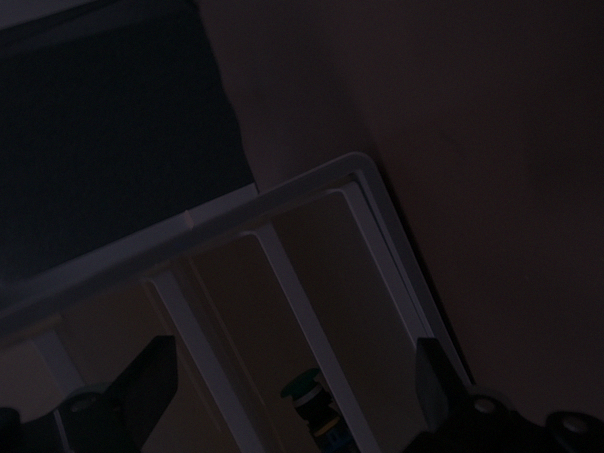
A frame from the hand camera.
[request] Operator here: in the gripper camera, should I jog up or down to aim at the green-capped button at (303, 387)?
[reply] Down
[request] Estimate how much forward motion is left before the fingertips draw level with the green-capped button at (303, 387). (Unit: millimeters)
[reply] 168 mm
